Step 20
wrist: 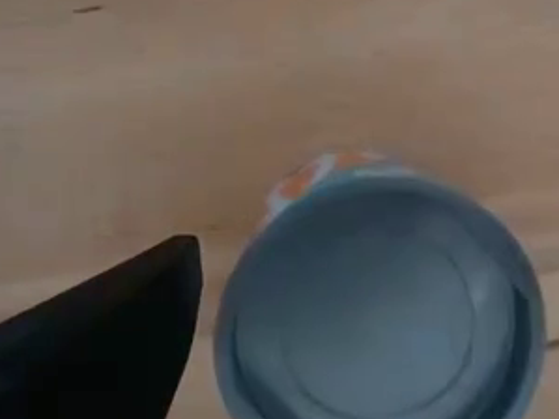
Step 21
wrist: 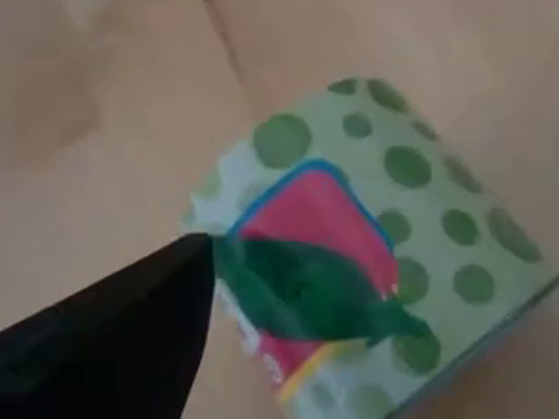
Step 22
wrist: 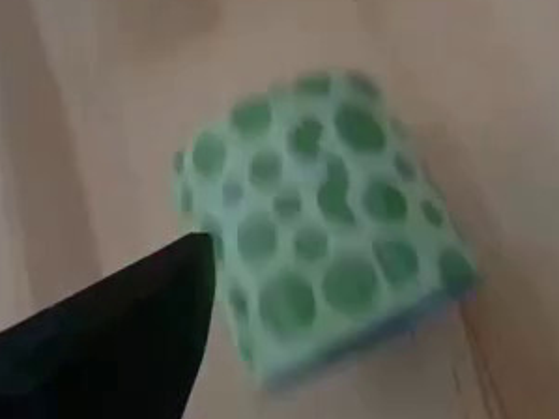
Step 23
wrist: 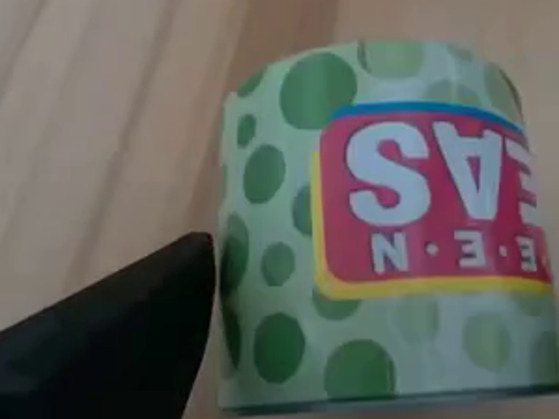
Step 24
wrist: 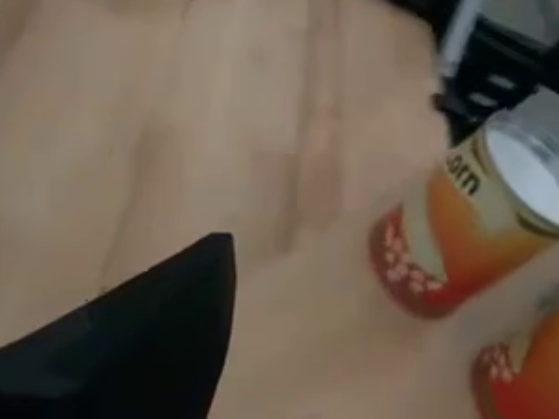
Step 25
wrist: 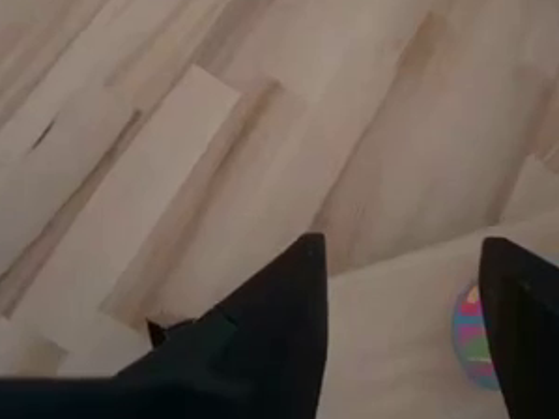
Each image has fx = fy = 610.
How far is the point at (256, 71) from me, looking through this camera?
Around 18.1 in.
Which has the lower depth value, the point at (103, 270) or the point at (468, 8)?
The point at (103, 270).
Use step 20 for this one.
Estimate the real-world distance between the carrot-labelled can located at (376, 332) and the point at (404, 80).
Around 2.9 in.
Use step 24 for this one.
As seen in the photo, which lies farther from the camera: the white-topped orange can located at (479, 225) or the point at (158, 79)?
The point at (158, 79).
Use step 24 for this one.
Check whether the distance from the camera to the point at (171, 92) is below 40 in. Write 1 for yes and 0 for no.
1
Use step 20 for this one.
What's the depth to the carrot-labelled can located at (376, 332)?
Around 4.9 in.
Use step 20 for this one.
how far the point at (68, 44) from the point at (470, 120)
Around 4.4 in.
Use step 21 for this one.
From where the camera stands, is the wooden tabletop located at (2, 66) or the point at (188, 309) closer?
The point at (188, 309).
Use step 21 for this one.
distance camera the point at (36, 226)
Around 7.9 in.
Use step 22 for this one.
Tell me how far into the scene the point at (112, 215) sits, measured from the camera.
Around 8.5 in.
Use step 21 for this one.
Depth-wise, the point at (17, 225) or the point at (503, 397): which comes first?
The point at (503, 397).
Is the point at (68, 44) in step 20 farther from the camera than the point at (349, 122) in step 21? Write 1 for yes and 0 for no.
1
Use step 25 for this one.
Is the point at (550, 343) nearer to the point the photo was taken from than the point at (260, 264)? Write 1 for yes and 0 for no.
1
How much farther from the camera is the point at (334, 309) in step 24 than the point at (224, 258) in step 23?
8.3 in.
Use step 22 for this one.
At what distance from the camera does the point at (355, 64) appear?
Around 7.6 in.
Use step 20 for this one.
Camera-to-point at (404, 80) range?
Around 6.5 in.
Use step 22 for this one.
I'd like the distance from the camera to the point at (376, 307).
Around 5.1 in.
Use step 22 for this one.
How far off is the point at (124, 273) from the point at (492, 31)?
Around 5.5 in.
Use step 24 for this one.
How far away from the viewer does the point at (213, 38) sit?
Around 24.1 in.
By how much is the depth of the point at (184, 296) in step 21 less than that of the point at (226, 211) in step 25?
13.7 in.
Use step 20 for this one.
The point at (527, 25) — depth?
Around 6.3 in.
